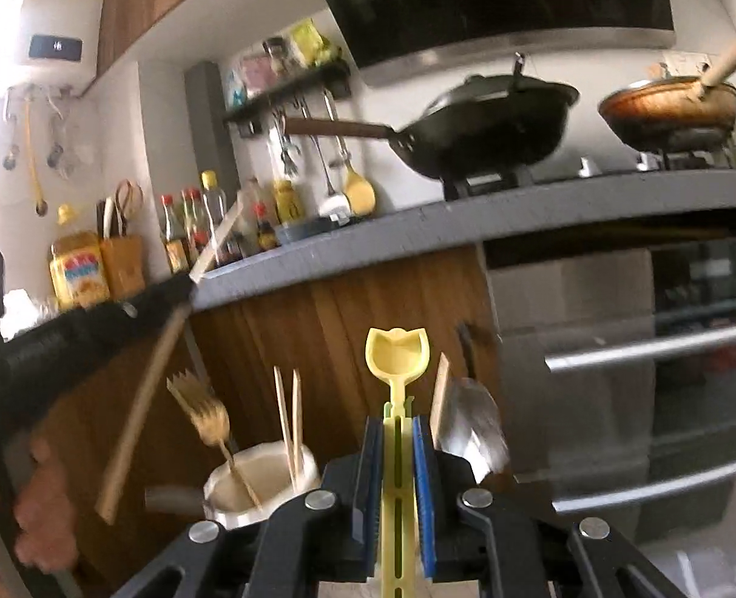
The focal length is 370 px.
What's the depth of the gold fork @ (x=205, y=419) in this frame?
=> 9.2 inches.
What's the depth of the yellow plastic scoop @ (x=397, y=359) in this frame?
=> 5.6 inches.
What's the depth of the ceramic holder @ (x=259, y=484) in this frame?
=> 9.5 inches.
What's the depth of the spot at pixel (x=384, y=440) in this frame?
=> 4.2 inches.
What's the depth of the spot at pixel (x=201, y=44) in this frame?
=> 34.8 inches.
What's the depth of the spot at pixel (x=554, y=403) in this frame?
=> 16.2 inches.
